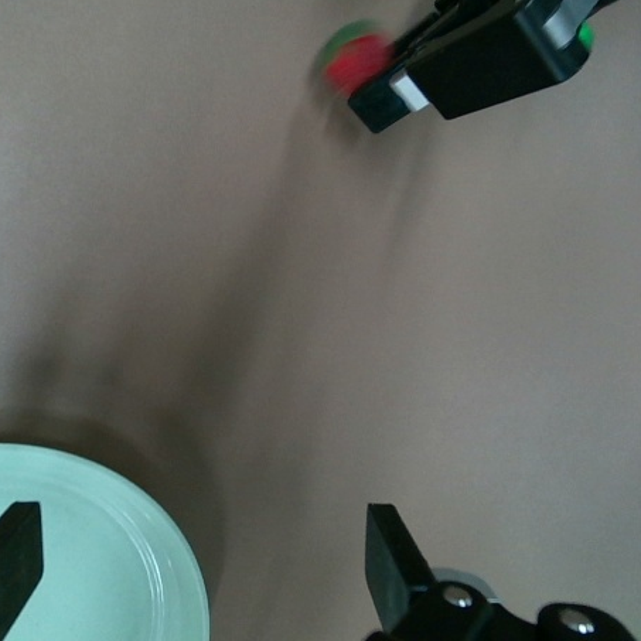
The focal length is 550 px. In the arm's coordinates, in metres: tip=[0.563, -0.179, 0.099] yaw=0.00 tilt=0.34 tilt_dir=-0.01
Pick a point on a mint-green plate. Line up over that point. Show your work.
Mint-green plate: at (120, 578)
Spot straight below the gripper: (147, 419)
Error right in the picture ≈ -0.017 m
Error up in the picture ≈ -0.073 m
Picture right, in the arm's axes = (cos(yaw), sin(yaw)) = (cos(0.00), sin(0.00)) = (1.000, 0.000)
Picture up, in the arm's axes = (-sin(yaw), cos(yaw)) = (0.000, 1.000)
Move = error right * picture right + error up * picture up = -0.017 * (1.000, 0.000) + (-0.073) * (0.000, 1.000) = (-0.017, -0.073) m
New position = tip + move = (0.563, -0.179) + (-0.017, -0.073) = (0.546, -0.252) m
Distance to move = sqrt((-0.017)^2 + (-0.073)^2) = 0.075 m
Lined up before moving (within 0.02 m)? 0.075 >= 0.02, so no
